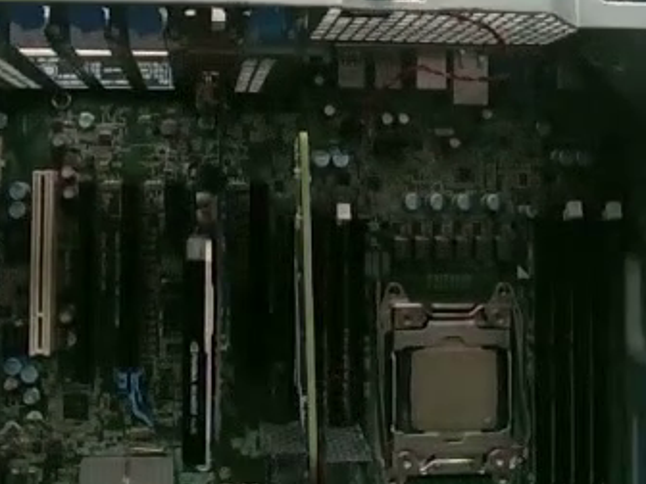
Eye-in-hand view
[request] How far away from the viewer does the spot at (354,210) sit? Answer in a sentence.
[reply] I'd estimate 379 mm.
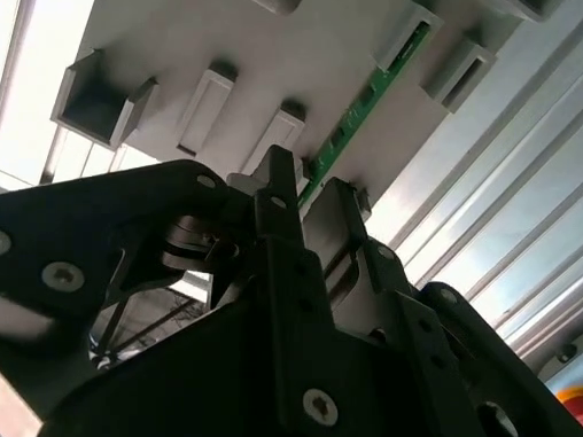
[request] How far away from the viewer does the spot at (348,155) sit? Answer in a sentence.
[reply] I'd estimate 289 mm.
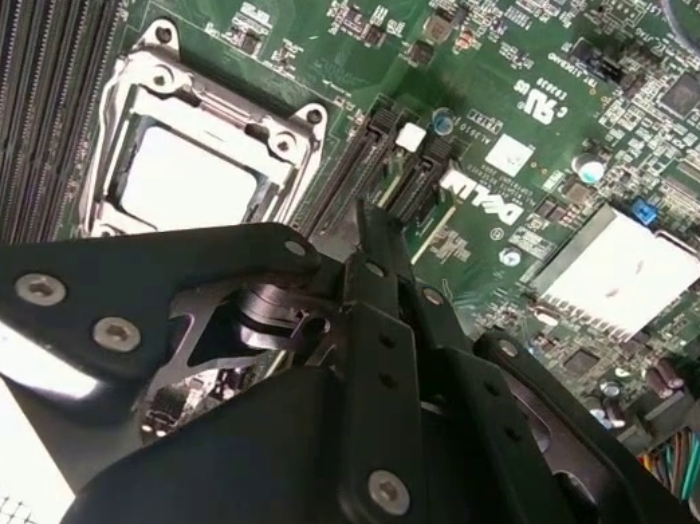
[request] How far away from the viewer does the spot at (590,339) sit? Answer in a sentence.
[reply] I'd estimate 232 mm.
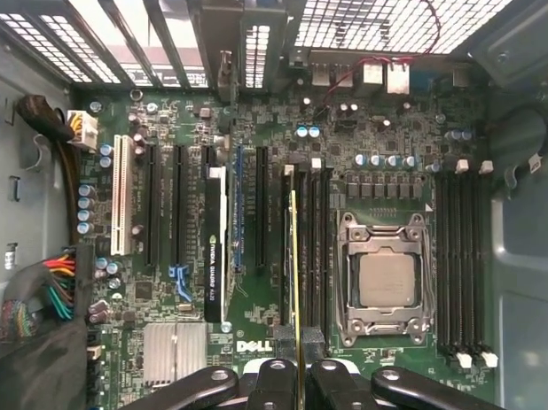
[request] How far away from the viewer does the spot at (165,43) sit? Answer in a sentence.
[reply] I'd estimate 200 mm.
